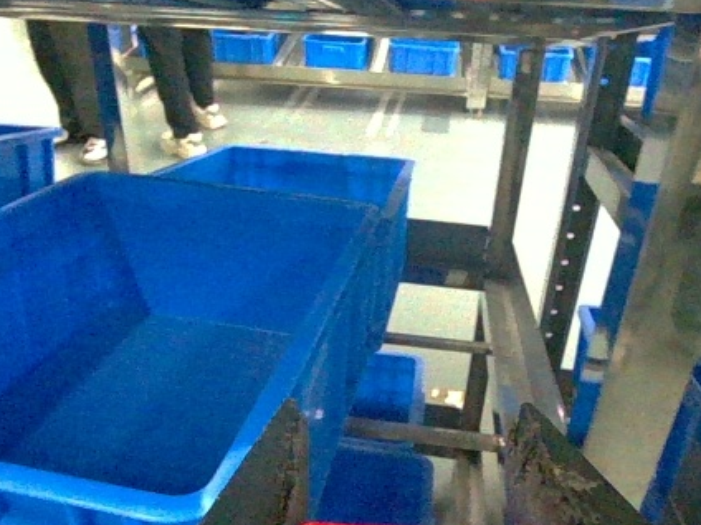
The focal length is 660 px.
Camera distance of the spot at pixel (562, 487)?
Depth: 76 millimeters.
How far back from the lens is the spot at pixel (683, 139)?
The camera is 269 millimeters from the spot at pixel (683, 139).
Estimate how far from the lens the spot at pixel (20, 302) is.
That's 608 millimeters.
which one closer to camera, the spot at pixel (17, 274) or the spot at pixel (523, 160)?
I'd say the spot at pixel (17, 274).
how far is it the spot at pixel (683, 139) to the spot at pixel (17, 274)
Straight line: 548 millimeters.
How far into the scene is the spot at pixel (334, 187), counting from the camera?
Its depth is about 1080 millimeters.
